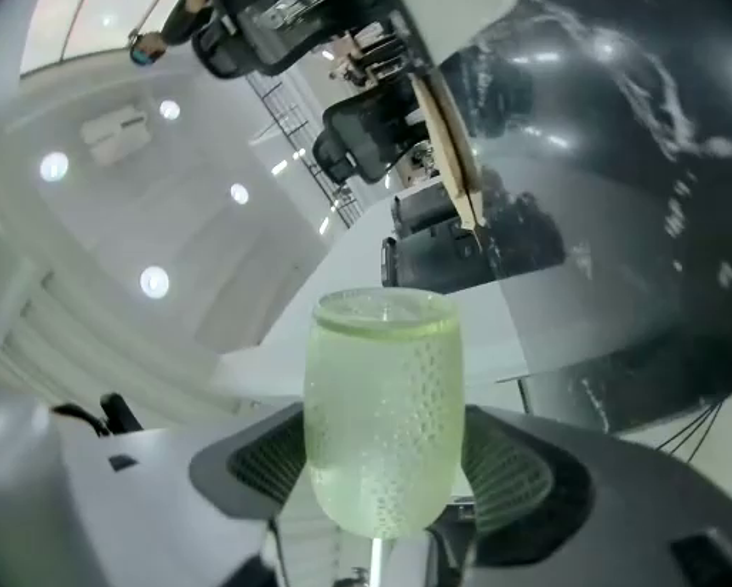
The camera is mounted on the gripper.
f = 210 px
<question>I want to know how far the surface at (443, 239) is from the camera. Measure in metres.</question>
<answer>About 1.176 m.</answer>
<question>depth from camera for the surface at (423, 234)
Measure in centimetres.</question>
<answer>About 129.3 cm.</answer>
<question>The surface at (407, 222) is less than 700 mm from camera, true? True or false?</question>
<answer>False.</answer>
